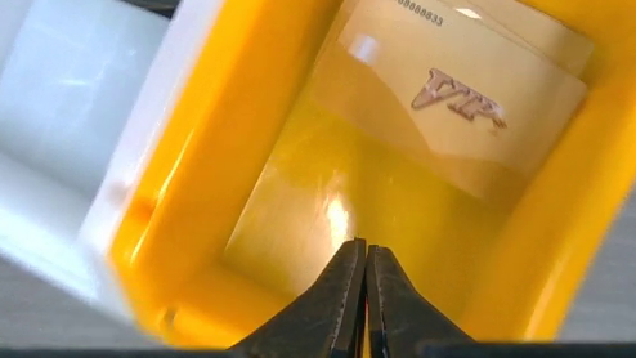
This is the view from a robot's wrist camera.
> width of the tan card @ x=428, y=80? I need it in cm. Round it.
About 5 centimetres.
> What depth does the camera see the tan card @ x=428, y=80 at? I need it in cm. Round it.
About 20 centimetres.
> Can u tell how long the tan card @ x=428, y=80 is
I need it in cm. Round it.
About 9 centimetres.
